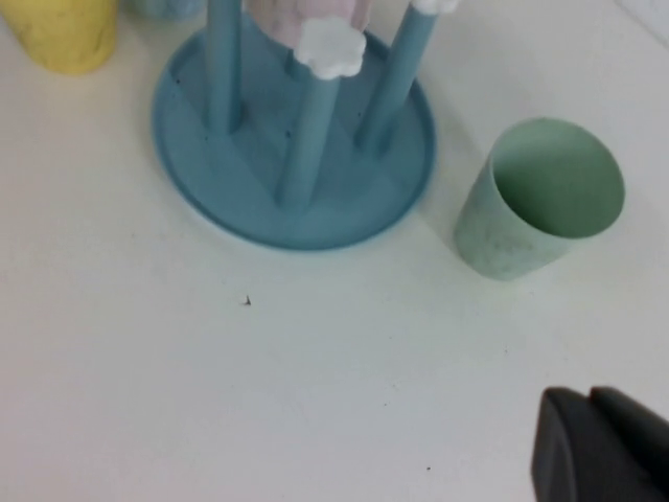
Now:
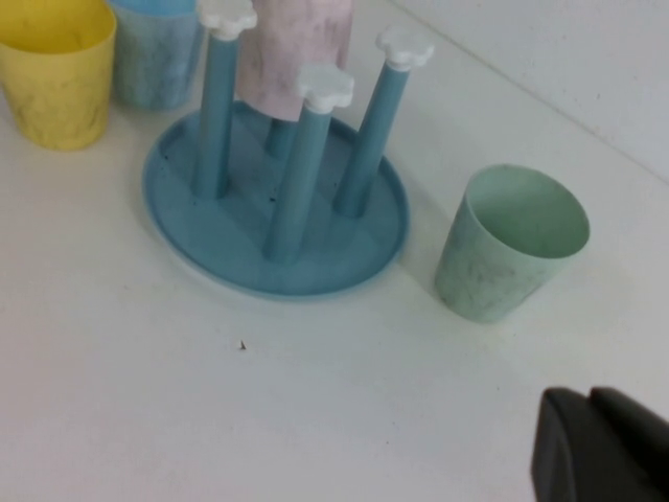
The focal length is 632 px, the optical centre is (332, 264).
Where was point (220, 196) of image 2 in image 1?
[232, 130]
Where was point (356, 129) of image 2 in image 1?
[389, 44]
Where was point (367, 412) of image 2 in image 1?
[367, 373]
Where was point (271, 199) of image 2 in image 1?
[287, 133]
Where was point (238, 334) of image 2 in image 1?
[243, 287]
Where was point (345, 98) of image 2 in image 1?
[352, 68]
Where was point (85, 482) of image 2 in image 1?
[90, 434]
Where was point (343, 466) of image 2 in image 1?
[337, 427]
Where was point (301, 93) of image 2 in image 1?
[303, 60]
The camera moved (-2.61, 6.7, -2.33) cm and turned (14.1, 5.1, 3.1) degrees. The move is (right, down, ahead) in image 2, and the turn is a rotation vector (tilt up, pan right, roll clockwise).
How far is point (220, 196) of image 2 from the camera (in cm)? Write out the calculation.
Match in image 1: (232, 130)
Lens distortion: small
Corrected for the turn = (232, 130) rotated by (-14.1, -5.1, -3.1) degrees = (173, 294)
Shift in y = 294 − 196 = 98 px
Pixels from centre = 294 − 264 = 30 px
Depth = (focal length × move down − pixels from centre × move ahead) / shift = (632 × 6.7 − 30 × (-2.33)) / 98 = (4234.4 − (-69.9)) / 98 = 4304.3 / 98 = 43.9 cm
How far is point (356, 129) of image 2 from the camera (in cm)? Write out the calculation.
Match in image 1: (389, 44)
Lens distortion: small
Corrected for the turn = (389, 44) rotated by (-14.1, -5.1, -3.1) degrees = (324, 207)
Shift in y = 207 − 129 = 78 px
Pixels from centre = 207 − 264 = -57 px
Depth = (focal length × move down − pixels from centre × move ahead) / shift = (632 × 6.7 − (-57) × (-2.33)) / 78 = (4234.4 − 132.81) / 78 = 4101.59 / 78 = 52.6 cm
